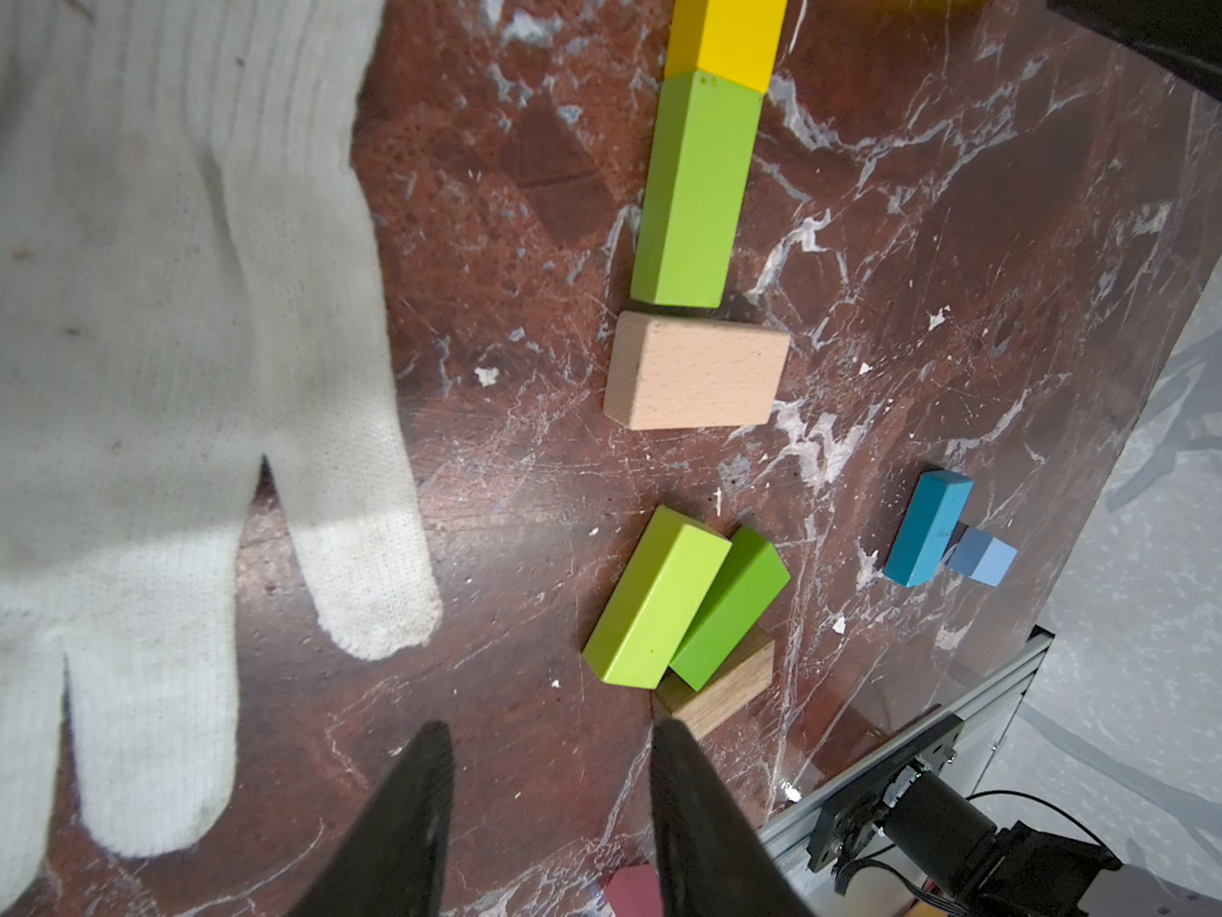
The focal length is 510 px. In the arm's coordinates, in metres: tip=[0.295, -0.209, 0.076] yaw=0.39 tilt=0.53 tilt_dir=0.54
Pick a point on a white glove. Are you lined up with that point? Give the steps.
White glove: at (60, 317)
Spot straight below the gripper: (438, 567)
Gap right in the picture ≈ -0.061 m
Gap up in the picture ≈ 0.070 m
Picture right, in the arm's axes = (cos(yaw), sin(yaw)) = (cos(0.39), sin(0.39)) = (0.925, 0.380)
Picture up, in the arm's axes = (-sin(yaw), cos(yaw)) = (-0.380, 0.925)
Move = gap right × picture right + gap up × picture up = -0.061 × (0.925, 0.380) + 0.070 × (-0.380, 0.925) = (-0.083, 0.042) m
Target = tip + move = (0.295, -0.209) + (-0.083, 0.042) = (0.212, -0.167) m
Distance to move = √((-0.083)² + 0.042²) = 0.093 m
Lined up (within 0.02 m)? 0.093 ≥ 0.02, so no
